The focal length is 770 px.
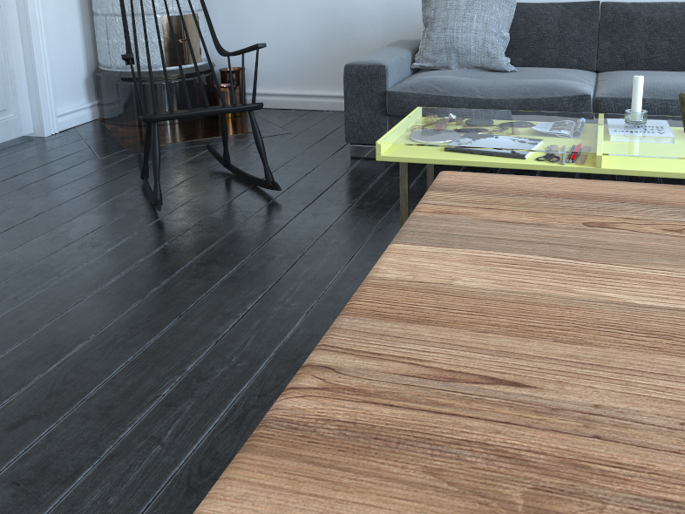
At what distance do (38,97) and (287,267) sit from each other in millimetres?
2614

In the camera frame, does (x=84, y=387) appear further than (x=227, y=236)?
No

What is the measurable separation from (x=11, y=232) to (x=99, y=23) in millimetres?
2112

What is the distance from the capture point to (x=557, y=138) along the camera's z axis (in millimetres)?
10163

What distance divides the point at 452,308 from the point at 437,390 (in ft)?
0.41

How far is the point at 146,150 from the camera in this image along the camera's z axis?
342 centimetres

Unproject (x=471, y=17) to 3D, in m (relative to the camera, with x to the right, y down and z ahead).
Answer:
(0.67, -1.24, 3.86)

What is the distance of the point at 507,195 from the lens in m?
0.92

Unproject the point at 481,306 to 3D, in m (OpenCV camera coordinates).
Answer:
(0.12, 0.04, 0.66)

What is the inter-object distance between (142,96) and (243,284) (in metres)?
1.34

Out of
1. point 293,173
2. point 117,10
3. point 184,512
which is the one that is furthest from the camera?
point 117,10

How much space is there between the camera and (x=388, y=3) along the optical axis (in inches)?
182

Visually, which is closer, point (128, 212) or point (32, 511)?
point (32, 511)

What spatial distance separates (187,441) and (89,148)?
2880 millimetres

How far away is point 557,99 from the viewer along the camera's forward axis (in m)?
3.39

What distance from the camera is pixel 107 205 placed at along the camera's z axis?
3250 mm

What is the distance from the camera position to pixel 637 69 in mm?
3905

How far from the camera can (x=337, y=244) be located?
108 inches

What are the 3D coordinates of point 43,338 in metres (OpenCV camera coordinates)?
(-0.82, 0.22, 2.16)

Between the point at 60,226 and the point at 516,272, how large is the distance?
2.63m

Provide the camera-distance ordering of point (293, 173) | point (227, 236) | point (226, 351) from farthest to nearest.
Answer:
1. point (293, 173)
2. point (227, 236)
3. point (226, 351)

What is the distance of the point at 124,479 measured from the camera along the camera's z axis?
63.1 inches

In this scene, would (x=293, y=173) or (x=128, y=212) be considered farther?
(x=293, y=173)
